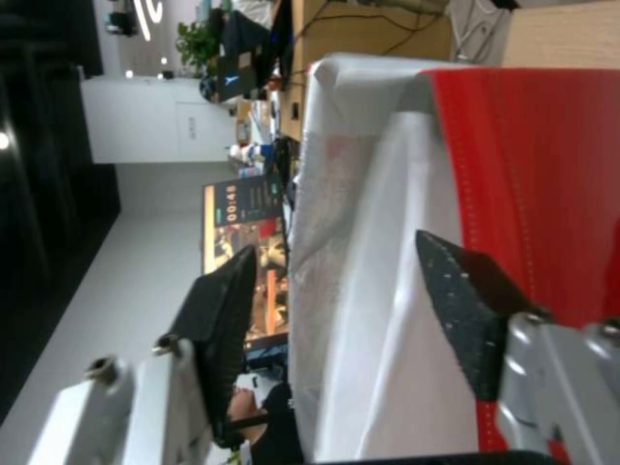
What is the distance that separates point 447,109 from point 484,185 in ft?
0.11

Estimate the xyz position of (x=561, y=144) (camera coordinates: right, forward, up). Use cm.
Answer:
(12.7, 16.0, 3.5)

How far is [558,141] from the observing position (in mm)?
159

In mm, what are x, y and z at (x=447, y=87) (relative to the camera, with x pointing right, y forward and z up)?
(68, 158, 56)

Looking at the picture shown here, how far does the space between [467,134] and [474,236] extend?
0.123ft

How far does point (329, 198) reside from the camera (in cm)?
38.4

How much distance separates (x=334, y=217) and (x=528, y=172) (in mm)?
249

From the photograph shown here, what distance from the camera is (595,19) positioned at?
1.137ft

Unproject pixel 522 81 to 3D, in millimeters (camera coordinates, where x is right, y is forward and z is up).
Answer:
(106, 157, 58)

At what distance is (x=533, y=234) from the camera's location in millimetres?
156

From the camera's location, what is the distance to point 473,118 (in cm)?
15.3

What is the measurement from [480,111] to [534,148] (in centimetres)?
3.1

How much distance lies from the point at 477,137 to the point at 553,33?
35.8 cm

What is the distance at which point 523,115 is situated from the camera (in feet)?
0.51

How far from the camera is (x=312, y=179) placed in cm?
37.6

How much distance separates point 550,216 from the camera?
0.519 ft

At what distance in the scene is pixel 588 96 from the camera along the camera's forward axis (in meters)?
0.16
